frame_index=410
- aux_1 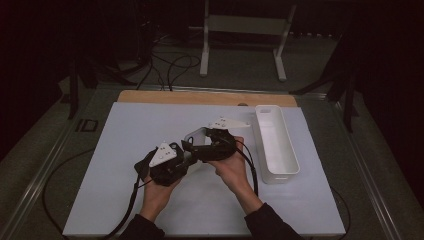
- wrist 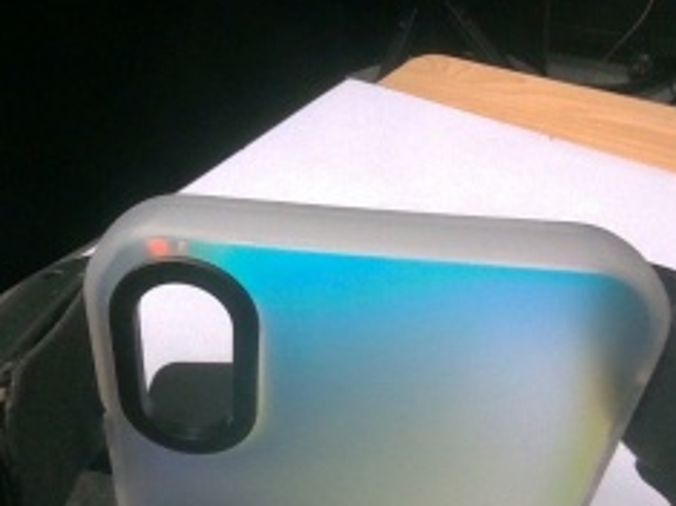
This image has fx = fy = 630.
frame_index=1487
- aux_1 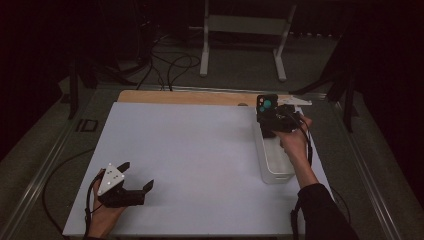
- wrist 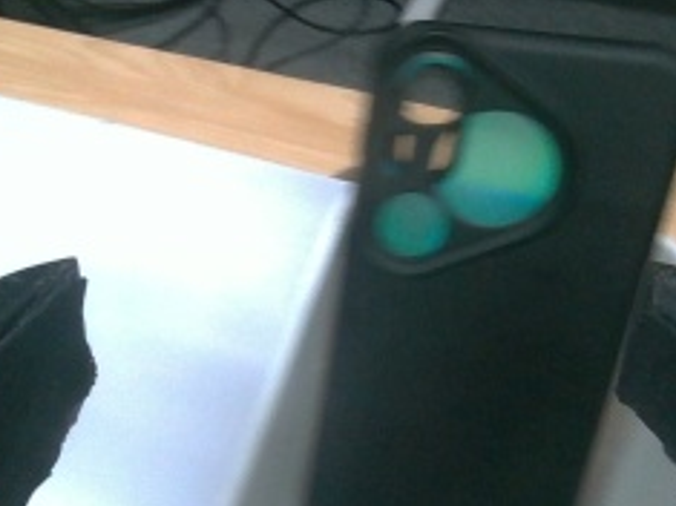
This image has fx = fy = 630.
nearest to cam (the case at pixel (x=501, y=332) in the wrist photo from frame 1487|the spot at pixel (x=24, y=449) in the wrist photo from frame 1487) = The spot at pixel (x=24, y=449) in the wrist photo from frame 1487.
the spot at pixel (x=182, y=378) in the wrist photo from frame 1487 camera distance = 24.9 cm.
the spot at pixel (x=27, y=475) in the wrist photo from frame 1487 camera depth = 7.3 cm.
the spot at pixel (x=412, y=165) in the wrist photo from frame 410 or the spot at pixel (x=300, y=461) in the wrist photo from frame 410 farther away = The spot at pixel (x=412, y=165) in the wrist photo from frame 410.
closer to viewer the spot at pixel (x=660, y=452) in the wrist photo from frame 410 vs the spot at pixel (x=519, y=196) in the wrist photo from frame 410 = The spot at pixel (x=660, y=452) in the wrist photo from frame 410.
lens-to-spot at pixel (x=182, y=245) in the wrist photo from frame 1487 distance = 29.2 cm.
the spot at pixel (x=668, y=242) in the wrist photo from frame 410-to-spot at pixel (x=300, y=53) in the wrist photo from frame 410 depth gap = 100.3 cm.
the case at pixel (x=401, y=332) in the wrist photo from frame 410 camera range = 7.3 cm.
